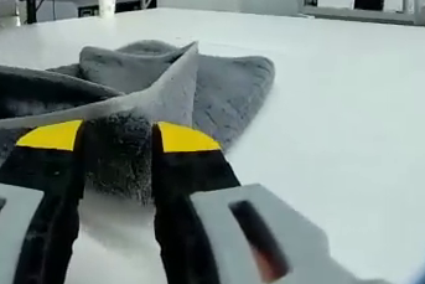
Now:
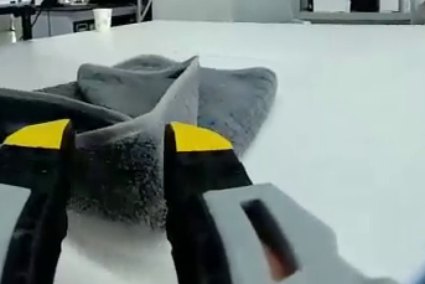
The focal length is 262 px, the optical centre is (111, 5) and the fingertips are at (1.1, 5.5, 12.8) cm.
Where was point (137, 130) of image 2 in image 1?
[131, 105]
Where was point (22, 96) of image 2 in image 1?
[26, 73]
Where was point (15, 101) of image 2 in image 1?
[19, 78]
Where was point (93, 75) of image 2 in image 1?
[95, 57]
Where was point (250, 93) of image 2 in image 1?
[249, 81]
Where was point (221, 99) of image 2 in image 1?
[219, 87]
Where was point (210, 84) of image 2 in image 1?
[208, 71]
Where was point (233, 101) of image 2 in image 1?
[231, 88]
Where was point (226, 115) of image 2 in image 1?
[223, 102]
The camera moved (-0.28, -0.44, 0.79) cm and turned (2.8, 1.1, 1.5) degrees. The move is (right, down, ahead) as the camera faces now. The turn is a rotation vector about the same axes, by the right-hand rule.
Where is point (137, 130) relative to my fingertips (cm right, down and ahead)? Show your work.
In image 1: (131, 105)
Lens distortion: too large to triangulate
Estimated depth ≈ 12.2 cm
Right of the camera ≈ 1.3 cm
Down from the camera ≈ 6.4 cm
Offset = (right, down, depth) - fingertips = (1.3, 6.4, 12.2) - (1.1, 5.5, 12.8) = (0.2, 0.9, -0.6) cm
If I closed now, would that point be between the fingertips? yes
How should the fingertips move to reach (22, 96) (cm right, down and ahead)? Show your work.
In image 1: (26, 73)
Lens distortion: too large to triangulate
Estimated depth ≈ 18.7 cm
Right of the camera ≈ -6.9 cm
Down from the camera ≈ 7.1 cm
Offset = (right, down, depth) - fingertips = (-6.9, 7.1, 18.7) - (1.1, 5.5, 12.8) = (-8.0, 1.6, 5.9) cm
If I closed now, would that point be between the fingertips? no
